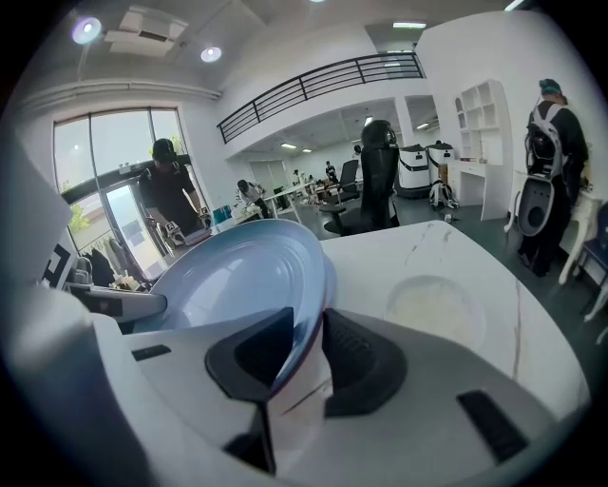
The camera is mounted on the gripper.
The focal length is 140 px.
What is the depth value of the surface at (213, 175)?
370 centimetres
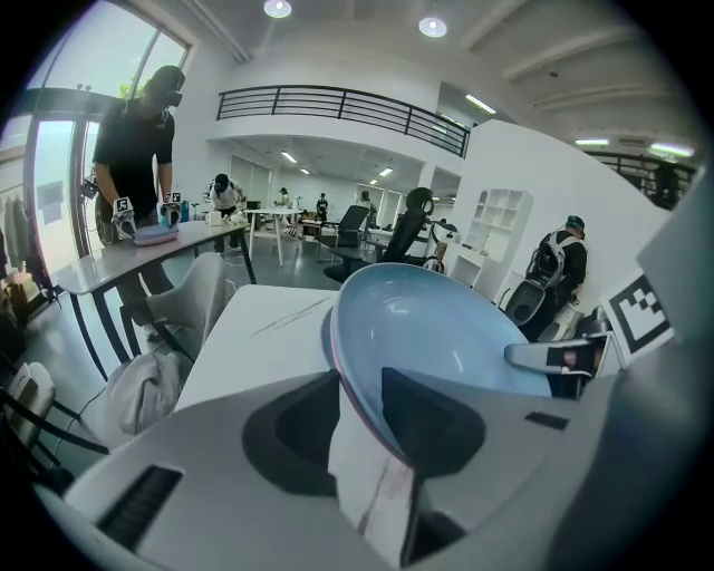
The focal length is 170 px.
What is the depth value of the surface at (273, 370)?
18 centimetres
